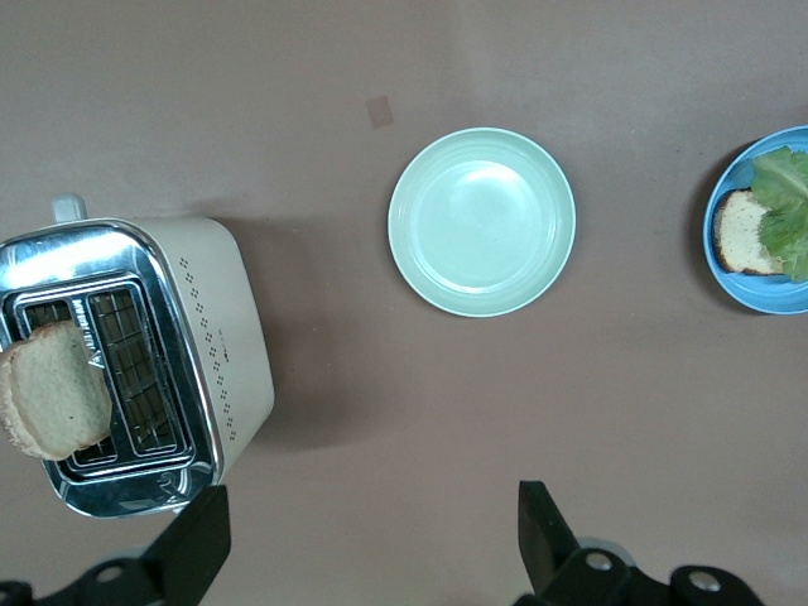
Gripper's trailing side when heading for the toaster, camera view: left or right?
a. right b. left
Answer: a
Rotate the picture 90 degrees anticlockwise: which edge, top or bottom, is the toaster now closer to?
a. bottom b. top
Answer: a
